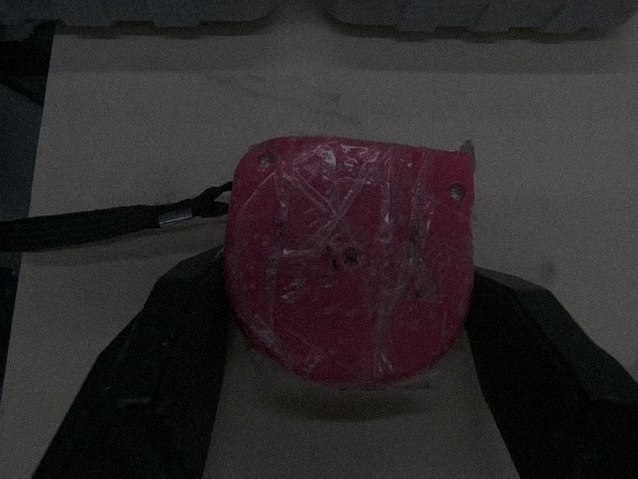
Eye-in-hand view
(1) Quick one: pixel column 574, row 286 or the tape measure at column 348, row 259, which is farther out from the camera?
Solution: It would be pixel column 574, row 286.
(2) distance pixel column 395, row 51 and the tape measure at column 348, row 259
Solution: Close to 80 millimetres.
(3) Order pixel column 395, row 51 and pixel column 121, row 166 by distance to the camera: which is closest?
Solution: Pixel column 121, row 166 is closer.
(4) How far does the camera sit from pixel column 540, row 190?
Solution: 115 millimetres or so.
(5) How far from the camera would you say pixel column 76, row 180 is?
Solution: Depth: 100 millimetres.
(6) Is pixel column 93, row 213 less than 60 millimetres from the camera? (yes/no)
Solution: No
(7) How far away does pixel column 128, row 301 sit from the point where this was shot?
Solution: Roughly 93 millimetres.
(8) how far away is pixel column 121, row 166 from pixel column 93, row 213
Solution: That's roughly 14 millimetres.
